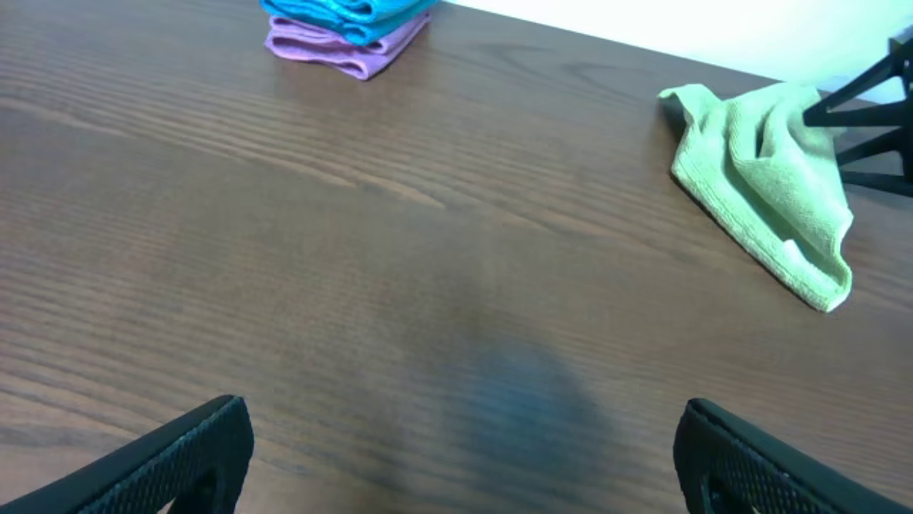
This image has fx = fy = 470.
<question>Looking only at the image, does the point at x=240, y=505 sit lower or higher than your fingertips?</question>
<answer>lower</answer>
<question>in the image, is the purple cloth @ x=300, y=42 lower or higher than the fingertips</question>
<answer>higher</answer>
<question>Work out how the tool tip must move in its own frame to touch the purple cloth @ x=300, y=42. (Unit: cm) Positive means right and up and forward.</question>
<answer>-14.1, 6.4, 37.8</answer>
